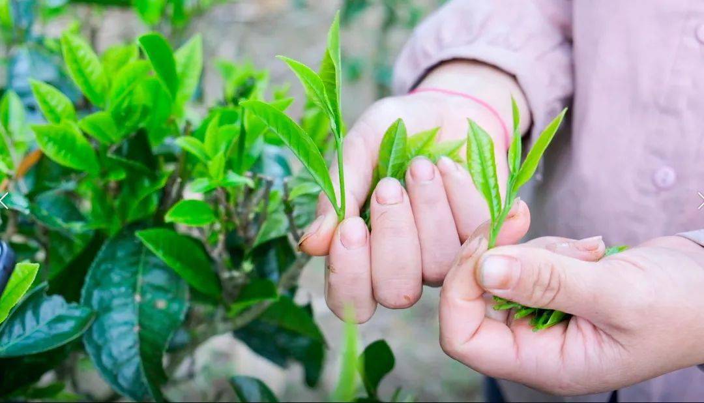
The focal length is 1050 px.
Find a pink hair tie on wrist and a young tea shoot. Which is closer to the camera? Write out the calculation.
Pink hair tie on wrist: pixel (475, 100), depth: about 62.3 cm
Young tea shoot: pixel (324, 101), depth: about 45.9 cm
Comparison: 45.9 < 62.3
Closer to the camera: young tea shoot
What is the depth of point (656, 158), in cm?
60.7
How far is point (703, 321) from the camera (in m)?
0.486
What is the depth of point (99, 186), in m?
0.584
